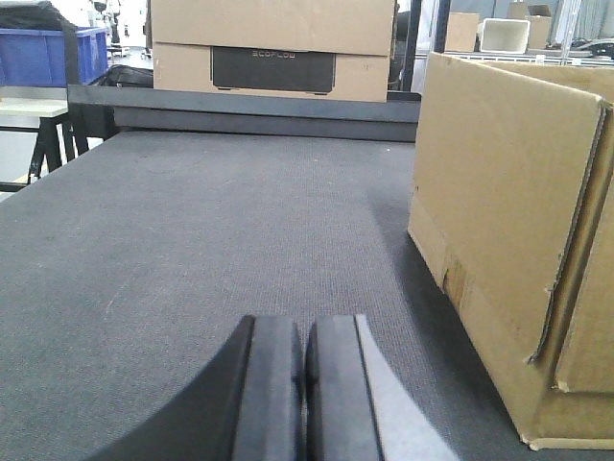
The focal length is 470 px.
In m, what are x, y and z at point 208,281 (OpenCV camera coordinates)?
(-0.079, 0.066, 0.432)

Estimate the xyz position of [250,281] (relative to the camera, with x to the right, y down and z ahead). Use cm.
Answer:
(-4.1, 6.7, 43.6)

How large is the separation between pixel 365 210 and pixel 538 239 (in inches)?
14.10

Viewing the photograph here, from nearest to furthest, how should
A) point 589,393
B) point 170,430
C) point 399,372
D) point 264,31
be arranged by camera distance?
point 170,430, point 589,393, point 399,372, point 264,31

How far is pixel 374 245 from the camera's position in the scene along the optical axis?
0.517 m

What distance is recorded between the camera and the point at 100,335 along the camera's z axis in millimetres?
353

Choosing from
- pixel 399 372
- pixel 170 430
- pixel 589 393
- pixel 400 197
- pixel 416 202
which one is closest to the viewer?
pixel 170 430

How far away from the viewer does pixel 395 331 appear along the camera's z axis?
1.232 feet

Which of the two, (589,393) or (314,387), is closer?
(314,387)

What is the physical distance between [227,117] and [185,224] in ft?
1.387

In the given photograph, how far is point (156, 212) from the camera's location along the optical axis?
57.4 centimetres

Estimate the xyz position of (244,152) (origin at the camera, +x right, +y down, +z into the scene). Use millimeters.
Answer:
(-91, -100, 837)

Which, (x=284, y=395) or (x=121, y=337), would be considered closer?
(x=284, y=395)

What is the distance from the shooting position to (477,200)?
0.342 meters

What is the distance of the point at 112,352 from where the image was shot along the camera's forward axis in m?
0.337

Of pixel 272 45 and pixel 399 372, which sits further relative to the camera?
pixel 272 45

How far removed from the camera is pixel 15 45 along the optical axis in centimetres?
120.1

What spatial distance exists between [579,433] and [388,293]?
181mm

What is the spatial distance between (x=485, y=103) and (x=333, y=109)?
23.55 inches

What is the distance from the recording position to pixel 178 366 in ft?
1.077

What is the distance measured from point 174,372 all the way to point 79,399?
59 millimetres

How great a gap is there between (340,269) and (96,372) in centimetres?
23.5

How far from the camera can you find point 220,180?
69.9cm
